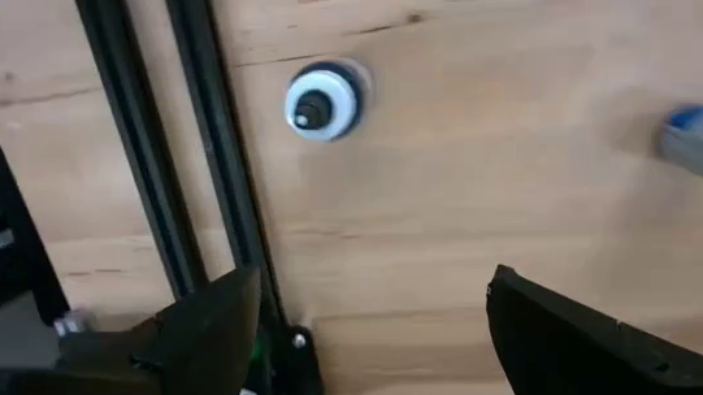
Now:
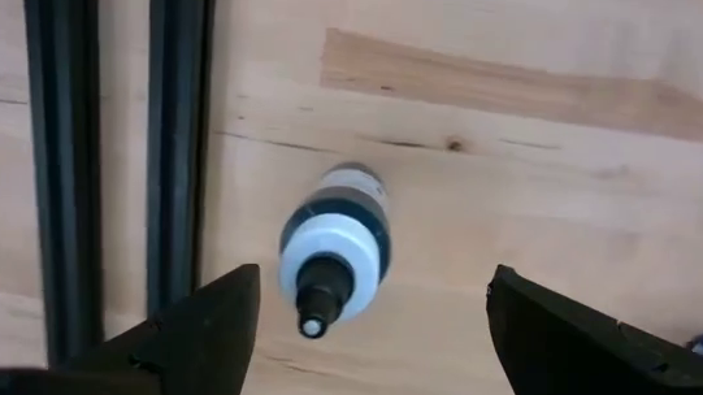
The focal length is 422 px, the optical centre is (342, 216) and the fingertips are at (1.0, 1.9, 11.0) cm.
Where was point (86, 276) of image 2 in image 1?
[175, 206]
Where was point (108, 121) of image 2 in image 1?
[156, 83]
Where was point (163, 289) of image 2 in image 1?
[230, 202]
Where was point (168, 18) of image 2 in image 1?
out of view
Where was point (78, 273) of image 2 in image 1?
[169, 205]
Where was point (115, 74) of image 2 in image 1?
[151, 46]
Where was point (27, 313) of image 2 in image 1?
[144, 248]
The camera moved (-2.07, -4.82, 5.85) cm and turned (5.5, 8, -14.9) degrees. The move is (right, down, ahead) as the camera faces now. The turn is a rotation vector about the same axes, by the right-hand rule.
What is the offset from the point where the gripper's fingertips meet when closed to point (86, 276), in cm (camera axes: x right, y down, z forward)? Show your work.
Same point in image 1: (175, 206)
Lens distortion: small
With the camera's turn undone = (175, 206) rotated by (-5.5, -8, 14.9) degrees = (107, 193)
Disparity in y = 193 − 276 = -83 px
Pixels from centre = 193 − 216 = -23 px
Depth = (focal length × move down − pixels from centre × move ahead) ÷ disparity = (422 × (-4.82) − (-23) × 5.85) ÷ (-83) = (-2034.04 − (-134.55)) ÷ (-83) = -1899.49 ÷ (-83) = 22.9 cm
Right of the camera ≈ -14.1 cm
Down from the camera ≈ 3.3 cm
Offset = (right, down, depth) − fingertips = (-14.1, 3.3, 22.9) − (1.0, 1.9, 11.0) = (-15.1, 1.4, 11.9) cm
Between the fingers? no
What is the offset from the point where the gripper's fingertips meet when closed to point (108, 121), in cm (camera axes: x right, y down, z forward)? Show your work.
Same point in image 1: (156, 83)
Lens distortion: small
With the camera's turn undone = (156, 83) rotated by (-5.5, -8, 14.9) degrees = (127, 66)
Disparity in y = 66 − 121 = -55 px
Pixels from centre = 66 − 216 = -150 px
Depth = (focal length × move down − pixels from centre × move ahead) ÷ disparity = (422 × (-4.82) − (-150) × 5.85) ÷ (-55) = (-2034.04 − (-877.5)) ÷ (-55) = -1156.54 ÷ (-55) = 21.0 cm
Right of the camera = (x − centre x) × depth ÷ focal length = (108 − 342) × 21.0 ÷ 422 = -11.6 cm
Down from the camera = (y − centre y) × depth ÷ focal length = (121 − 216) × 21.0 ÷ 422 = -4.7 cm
Offset = (right, down, depth) − fingertips = (-11.6, -4.7, 21.0) − (1.0, 1.9, 11.0) = (-12.6, -6.6, 10.0) cm
Between the fingers? no
